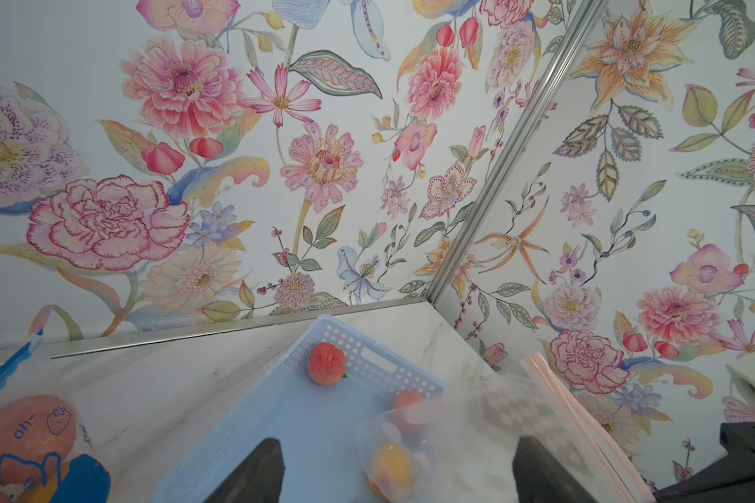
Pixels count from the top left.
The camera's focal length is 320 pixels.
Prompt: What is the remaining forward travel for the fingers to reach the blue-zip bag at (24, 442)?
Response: about 112 millimetres

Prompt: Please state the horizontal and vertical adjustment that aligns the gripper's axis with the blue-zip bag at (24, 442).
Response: left 306 millimetres, down 142 millimetres

